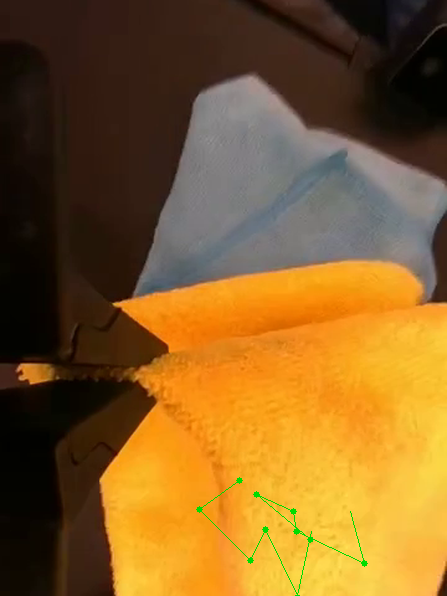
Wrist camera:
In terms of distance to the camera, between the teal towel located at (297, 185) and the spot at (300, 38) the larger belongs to the spot at (300, 38).
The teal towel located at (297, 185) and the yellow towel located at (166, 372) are 12 cm apart.
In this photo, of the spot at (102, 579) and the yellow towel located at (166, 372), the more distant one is the spot at (102, 579).
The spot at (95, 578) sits 18 cm from the camera.
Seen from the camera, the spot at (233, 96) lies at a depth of 18 cm.
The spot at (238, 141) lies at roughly 18 cm from the camera.
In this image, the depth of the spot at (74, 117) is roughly 20 cm.
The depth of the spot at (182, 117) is 21 cm.
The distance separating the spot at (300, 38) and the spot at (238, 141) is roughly 8 cm.
